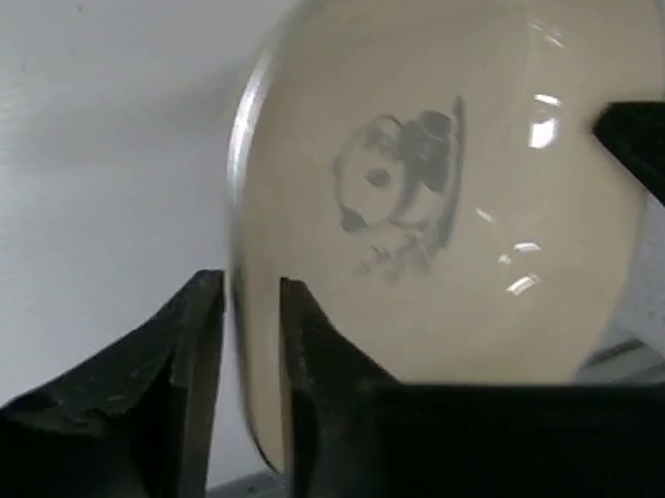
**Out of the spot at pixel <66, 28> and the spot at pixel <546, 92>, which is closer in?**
The spot at pixel <546, 92>.

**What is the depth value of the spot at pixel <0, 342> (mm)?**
315 millimeters.

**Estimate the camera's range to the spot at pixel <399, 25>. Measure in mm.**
171 millimeters.

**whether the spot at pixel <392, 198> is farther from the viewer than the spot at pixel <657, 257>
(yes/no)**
No.

